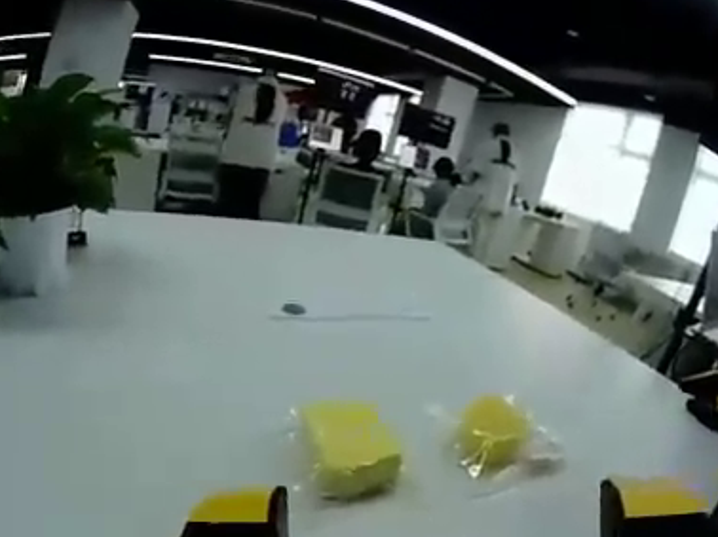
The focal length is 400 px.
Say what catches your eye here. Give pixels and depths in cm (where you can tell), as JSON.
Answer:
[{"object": "rounder block", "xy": [491, 431], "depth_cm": 37.6}, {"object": "potted plant", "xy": [31, 169]}, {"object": "square block", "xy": [348, 448], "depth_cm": 32.0}, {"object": "white table", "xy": [59, 397]}]

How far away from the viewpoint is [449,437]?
41.2 centimetres

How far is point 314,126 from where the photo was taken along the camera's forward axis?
354.1 cm

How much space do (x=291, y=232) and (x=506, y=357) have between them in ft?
2.33

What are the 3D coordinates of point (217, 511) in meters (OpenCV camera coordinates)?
(-0.040, 0.061, 0.087)

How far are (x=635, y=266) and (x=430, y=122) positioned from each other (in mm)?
2935

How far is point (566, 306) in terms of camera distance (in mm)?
3753

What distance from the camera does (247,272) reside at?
2.519ft

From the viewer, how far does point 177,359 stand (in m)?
0.45

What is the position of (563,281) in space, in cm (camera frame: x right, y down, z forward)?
(253.3, 14.0, 457.2)

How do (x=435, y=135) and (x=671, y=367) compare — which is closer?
(x=671, y=367)

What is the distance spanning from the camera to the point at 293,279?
78.3 centimetres

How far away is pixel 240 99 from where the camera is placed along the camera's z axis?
2608 mm

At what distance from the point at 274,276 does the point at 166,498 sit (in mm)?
546

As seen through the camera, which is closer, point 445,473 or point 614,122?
point 445,473

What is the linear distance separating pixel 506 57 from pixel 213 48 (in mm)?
4380

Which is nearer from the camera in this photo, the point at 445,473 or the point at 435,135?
the point at 445,473

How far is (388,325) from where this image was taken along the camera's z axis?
2.211ft
